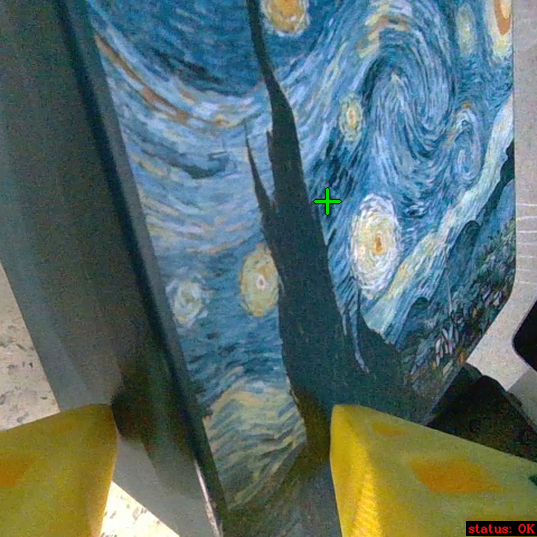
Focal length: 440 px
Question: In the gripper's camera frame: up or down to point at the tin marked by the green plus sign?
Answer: up

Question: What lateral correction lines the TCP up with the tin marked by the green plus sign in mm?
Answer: 20 right

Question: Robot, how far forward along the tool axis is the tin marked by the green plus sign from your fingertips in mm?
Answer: 14

